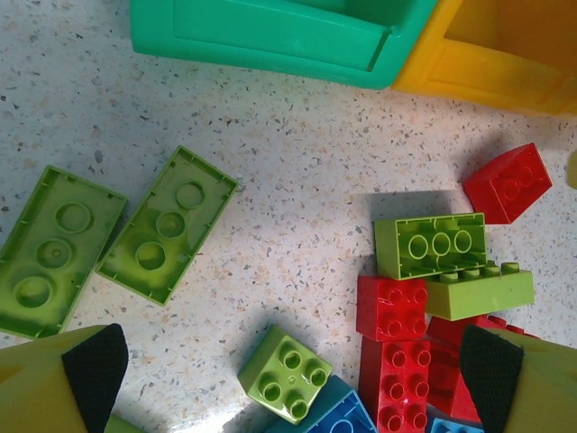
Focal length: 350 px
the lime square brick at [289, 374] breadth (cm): 3.6
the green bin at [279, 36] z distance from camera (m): 0.145
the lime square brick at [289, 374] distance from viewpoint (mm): 162
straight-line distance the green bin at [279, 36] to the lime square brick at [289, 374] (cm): 14.9
